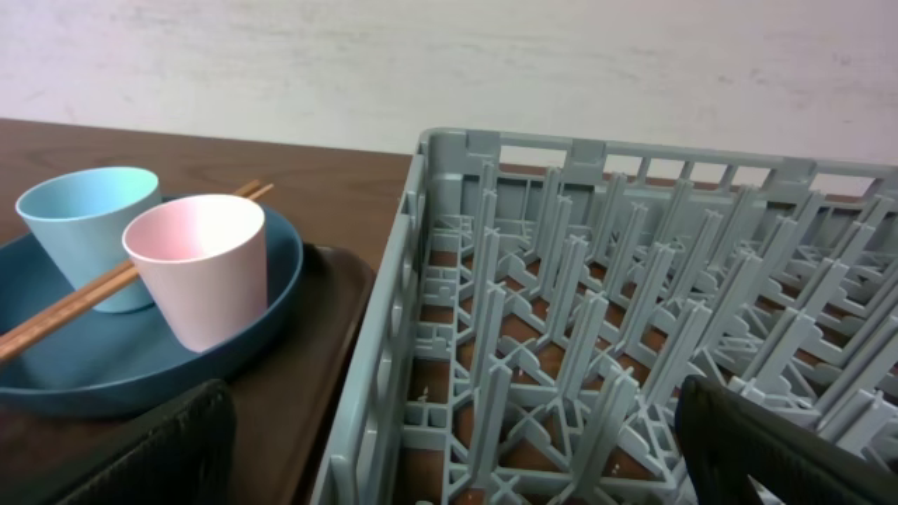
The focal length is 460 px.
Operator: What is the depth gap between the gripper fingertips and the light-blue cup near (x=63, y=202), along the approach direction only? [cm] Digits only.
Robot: 21.6
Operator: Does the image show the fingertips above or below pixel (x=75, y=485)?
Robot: Above.
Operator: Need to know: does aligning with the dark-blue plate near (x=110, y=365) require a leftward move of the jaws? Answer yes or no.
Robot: Yes.
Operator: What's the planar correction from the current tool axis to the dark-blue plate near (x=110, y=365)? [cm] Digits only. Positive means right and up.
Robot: [-21.0, -11.1]
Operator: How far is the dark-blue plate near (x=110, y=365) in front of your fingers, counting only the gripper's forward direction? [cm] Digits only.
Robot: 15.3
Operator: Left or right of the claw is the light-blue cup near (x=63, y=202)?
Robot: left
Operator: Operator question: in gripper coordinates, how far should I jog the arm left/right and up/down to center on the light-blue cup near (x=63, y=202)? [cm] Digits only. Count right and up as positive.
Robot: [-25.8, -2.6]
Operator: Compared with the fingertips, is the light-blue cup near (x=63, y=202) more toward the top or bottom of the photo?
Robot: Top.
